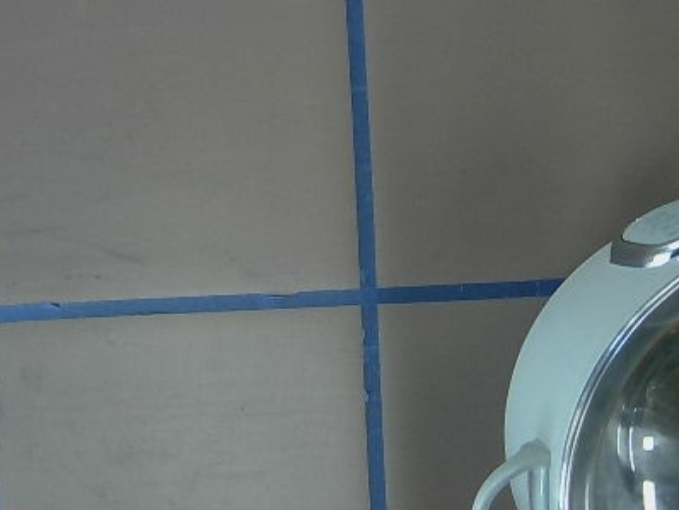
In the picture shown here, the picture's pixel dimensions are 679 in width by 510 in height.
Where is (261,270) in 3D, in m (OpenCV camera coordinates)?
(-0.046, 0.009, 0.469)

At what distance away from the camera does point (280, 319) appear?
470 millimetres

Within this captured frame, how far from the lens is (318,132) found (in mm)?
464

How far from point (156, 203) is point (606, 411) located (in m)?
0.277

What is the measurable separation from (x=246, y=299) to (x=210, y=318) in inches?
0.97

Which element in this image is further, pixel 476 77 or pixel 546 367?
pixel 476 77

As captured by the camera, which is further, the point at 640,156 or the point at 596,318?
the point at 640,156

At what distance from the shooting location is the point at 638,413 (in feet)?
1.254

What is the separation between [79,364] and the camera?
1.562 ft

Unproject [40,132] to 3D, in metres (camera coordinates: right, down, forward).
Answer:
(-0.180, -0.074, 0.469)

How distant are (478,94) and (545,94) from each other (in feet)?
0.124

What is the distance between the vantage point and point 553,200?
1.514ft

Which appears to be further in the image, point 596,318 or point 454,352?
point 454,352

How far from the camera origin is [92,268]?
473 mm

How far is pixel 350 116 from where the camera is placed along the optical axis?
1.520 ft

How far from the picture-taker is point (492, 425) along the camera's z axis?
1.541 feet

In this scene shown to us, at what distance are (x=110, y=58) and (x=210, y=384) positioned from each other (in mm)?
204

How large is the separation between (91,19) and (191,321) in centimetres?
18.9

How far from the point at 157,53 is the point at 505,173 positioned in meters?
0.216

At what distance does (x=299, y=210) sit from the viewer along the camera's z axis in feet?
1.531

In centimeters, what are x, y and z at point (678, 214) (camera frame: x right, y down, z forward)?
(16.0, -1.9, 37.9)
